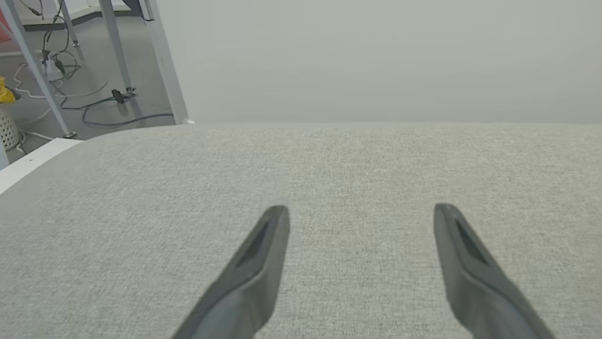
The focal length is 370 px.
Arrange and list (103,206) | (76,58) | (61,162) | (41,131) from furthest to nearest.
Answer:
(76,58), (41,131), (61,162), (103,206)

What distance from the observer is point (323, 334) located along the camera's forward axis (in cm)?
19.5

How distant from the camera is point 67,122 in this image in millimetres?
1333

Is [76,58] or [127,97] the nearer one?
[127,97]

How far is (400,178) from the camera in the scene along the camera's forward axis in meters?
0.30

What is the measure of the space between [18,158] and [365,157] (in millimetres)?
1282

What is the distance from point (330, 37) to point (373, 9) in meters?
0.08

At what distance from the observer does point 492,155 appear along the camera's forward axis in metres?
0.33

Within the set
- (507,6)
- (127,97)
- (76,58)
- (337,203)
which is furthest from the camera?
(76,58)

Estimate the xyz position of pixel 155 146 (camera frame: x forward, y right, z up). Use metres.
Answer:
(0.414, -0.154, 0.024)

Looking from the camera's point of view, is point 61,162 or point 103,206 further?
point 61,162

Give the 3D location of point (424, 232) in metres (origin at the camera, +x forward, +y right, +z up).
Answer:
(0.247, 0.087, -0.044)

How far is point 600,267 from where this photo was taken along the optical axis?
204 millimetres

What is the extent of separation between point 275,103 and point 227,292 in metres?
0.63

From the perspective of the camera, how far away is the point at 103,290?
9.56 inches

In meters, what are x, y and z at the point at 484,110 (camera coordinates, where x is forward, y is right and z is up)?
(0.606, 0.318, 0.105)

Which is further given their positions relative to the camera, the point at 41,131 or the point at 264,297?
the point at 41,131

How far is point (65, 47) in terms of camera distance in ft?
7.20

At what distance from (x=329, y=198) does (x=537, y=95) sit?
48.9 cm

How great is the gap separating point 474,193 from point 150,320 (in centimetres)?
24.4

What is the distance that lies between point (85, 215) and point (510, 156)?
374 millimetres

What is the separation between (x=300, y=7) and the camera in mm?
583

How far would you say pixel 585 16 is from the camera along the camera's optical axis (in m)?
0.50
